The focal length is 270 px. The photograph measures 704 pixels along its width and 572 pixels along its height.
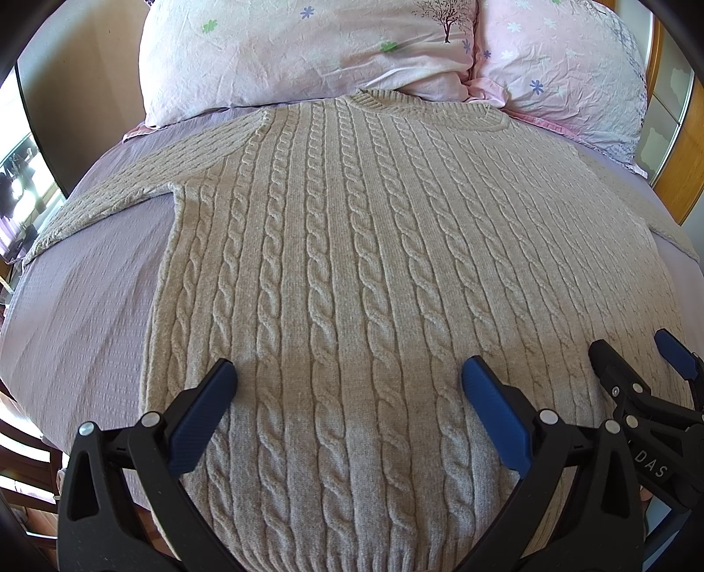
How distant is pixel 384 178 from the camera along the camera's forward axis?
0.19 metres

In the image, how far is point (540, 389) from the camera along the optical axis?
0.333 ft

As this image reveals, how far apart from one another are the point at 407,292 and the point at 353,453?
0.08 m

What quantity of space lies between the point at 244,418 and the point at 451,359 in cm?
9.4

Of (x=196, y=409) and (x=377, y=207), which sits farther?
(x=377, y=207)

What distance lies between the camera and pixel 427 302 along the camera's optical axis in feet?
0.42

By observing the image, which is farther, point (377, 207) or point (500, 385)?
point (377, 207)

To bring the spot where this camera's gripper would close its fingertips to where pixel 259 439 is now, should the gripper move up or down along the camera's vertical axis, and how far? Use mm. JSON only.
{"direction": "down", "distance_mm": 28}

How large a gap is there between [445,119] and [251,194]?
9.45 inches

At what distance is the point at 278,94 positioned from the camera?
0.935 ft

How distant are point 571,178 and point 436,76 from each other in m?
0.22

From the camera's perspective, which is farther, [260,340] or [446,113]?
[446,113]

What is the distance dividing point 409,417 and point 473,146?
248mm

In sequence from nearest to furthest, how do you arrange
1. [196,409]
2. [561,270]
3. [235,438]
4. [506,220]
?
[196,409] < [235,438] < [561,270] < [506,220]

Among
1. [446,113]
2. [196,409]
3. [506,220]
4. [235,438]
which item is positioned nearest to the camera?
[196,409]

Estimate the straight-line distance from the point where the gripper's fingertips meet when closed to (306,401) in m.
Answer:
0.03

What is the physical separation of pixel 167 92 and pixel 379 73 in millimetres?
311

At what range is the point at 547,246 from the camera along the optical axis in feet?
0.50

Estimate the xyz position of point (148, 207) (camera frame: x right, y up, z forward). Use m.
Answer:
(-0.185, 0.073, 0.187)

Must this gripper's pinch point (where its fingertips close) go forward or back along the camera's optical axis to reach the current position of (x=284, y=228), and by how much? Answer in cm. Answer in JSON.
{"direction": "forward", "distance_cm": 2.7}

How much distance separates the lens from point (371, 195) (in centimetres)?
17.4

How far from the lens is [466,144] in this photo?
220mm

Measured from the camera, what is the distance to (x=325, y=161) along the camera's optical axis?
0.657ft

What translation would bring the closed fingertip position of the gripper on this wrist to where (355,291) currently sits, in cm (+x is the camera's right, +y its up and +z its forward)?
(0.3, 3.3, 0.2)

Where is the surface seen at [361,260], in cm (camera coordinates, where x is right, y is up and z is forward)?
(0.5, 1.4, 14.3)

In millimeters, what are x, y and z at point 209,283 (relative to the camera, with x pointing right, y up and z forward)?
(-78, 2, 134)

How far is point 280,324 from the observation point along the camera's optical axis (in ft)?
0.41
